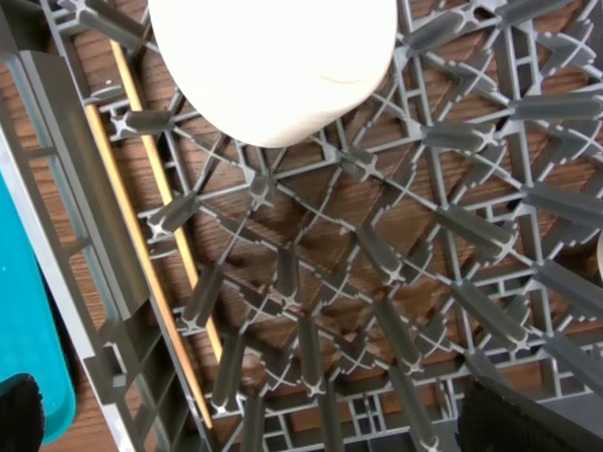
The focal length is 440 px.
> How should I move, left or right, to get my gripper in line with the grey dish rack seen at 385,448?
Right.
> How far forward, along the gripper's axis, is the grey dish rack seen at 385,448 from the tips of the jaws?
15.6 centimetres.
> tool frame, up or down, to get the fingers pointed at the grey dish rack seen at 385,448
Down.
